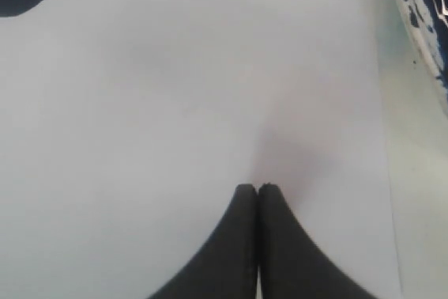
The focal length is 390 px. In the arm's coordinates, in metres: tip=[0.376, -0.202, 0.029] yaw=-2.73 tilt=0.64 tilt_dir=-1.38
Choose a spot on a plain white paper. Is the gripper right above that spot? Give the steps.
Plain white paper: at (197, 96)
Where the gripper would land: (250, 213)
Gap right in the image ≈ -0.019 m
Gap up in the image ≈ 0.040 m
Image right, in the arm's axes = (cos(yaw), sin(yaw)) = (cos(-2.73), sin(-2.73)) = (-0.916, -0.400)
Image up, in the arm's axes = (-sin(yaw), cos(yaw)) = (0.400, -0.916)
Move = gap right * image right + gap up * image up = -0.019 * (-0.916, -0.400) + 0.040 * (0.400, -0.916) = (0.033, -0.029) m
Target = tip + move = (0.376, -0.202) + (0.033, -0.029) = (0.409, -0.231) m
Length of the move = sqrt(0.033^2 + (-0.029)^2) = 0.044 m
Lined up (within 0.02 m)? 0.044 >= 0.02, so no
